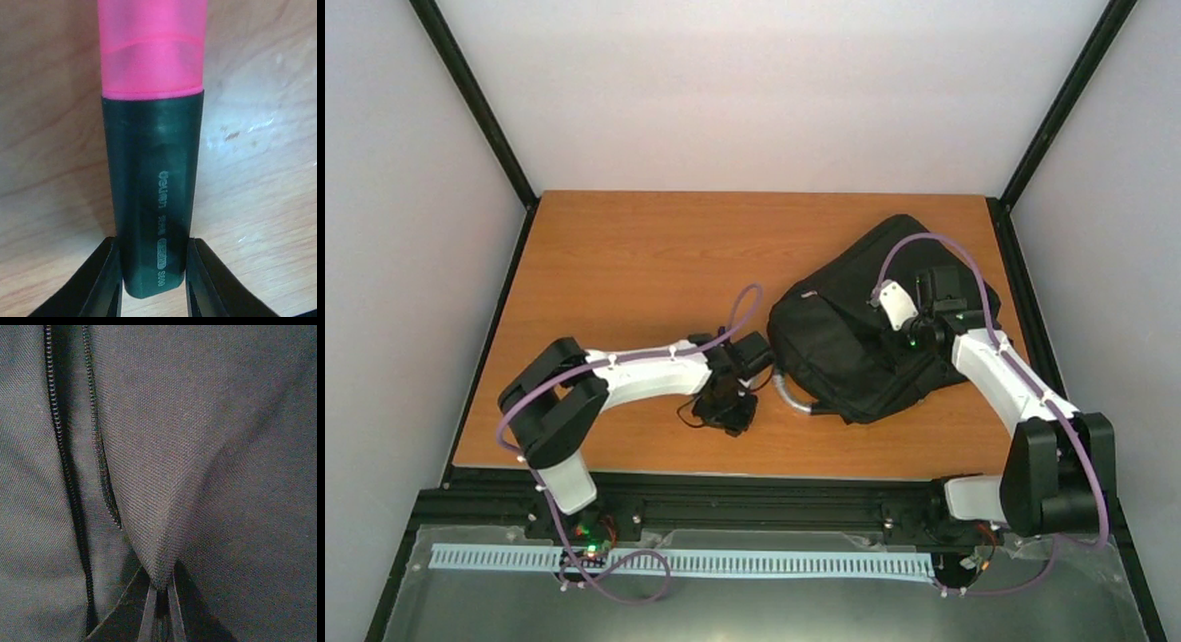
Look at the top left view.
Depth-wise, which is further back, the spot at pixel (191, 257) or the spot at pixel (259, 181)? When the spot at pixel (191, 257) and the spot at pixel (259, 181) are compared by camera distance, the farther is the spot at pixel (259, 181).
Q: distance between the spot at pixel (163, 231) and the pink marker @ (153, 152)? The estimated distance from the pink marker @ (153, 152) to the spot at pixel (163, 231) is 2.8 cm.
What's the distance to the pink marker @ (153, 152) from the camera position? Looking through the camera, the pink marker @ (153, 152) is about 6.5 cm away.
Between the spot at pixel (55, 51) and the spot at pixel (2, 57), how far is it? Taking depth into account, the spot at pixel (2, 57) and the spot at pixel (55, 51) are 1.4 cm apart.
